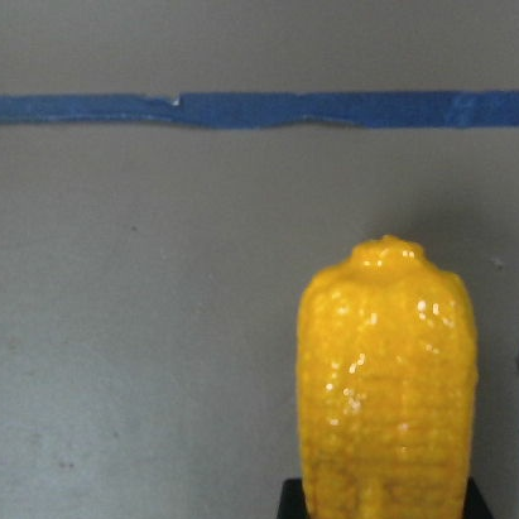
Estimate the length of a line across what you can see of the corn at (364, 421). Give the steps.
Real span ≈ 4.1 cm
Opposite edges: (298, 421), (474, 421)
Span in the image = 474 - 298 = 176 px
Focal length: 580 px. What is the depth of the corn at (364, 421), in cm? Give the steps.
Distance = focal length * real span / span in the image = 580 * 4.1 / 176 = 13.5 cm
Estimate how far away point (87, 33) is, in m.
0.158
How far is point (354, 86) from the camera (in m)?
0.159
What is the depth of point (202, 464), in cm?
17.3
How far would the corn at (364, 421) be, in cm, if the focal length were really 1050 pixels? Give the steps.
Distance = focal length * real span / span in the image = 1050 * 4.1 / 176 = 24.5 cm
